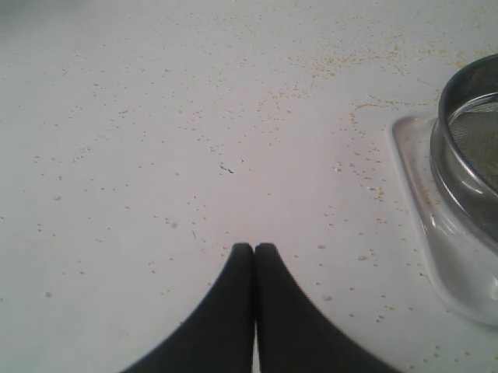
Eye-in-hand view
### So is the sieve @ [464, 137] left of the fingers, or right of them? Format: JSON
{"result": "right"}

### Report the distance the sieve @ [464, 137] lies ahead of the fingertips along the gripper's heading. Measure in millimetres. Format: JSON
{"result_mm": 216}

